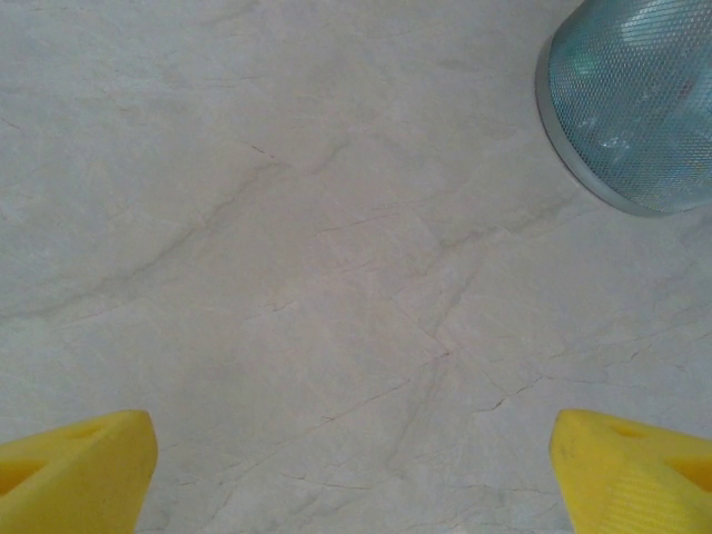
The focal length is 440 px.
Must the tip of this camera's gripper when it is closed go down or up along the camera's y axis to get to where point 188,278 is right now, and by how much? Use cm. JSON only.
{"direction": "up", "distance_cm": 2.9}

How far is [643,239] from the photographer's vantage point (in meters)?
0.395

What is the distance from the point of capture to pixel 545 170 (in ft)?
1.247

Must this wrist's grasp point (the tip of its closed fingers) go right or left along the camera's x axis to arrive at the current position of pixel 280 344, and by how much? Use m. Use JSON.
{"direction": "left", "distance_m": 0.046}

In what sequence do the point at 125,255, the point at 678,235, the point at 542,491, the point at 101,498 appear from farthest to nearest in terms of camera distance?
the point at 678,235 → the point at 542,491 → the point at 125,255 → the point at 101,498

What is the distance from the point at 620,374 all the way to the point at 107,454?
38.8 centimetres

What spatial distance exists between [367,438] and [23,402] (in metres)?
0.203

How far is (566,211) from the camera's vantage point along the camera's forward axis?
0.377m

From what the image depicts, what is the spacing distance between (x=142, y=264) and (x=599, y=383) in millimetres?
351

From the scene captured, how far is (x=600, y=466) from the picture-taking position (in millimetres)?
77

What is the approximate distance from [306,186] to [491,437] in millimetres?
224

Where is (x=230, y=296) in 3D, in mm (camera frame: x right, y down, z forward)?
(-77, 18, 285)

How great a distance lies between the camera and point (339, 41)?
351mm

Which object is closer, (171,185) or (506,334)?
(171,185)

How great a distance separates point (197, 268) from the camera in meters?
0.282

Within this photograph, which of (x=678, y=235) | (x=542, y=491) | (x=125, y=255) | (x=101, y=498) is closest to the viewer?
(x=101, y=498)

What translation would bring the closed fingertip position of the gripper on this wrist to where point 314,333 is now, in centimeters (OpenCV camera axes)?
(-2.5, 0.8, 20.1)

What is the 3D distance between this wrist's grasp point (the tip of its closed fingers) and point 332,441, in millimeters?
204

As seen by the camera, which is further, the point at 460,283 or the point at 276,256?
the point at 460,283

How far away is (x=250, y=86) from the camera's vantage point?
0.321 m

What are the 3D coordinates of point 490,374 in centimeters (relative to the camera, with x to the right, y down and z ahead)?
(10.4, 7.8, 32.2)

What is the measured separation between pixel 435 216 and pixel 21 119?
11.29 inches

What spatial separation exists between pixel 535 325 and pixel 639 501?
293 millimetres

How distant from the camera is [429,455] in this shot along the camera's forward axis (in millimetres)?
297

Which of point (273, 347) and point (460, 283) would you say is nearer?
point (273, 347)

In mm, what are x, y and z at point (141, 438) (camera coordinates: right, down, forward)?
(-42, 35, 88)

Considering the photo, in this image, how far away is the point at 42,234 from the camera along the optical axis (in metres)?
0.262
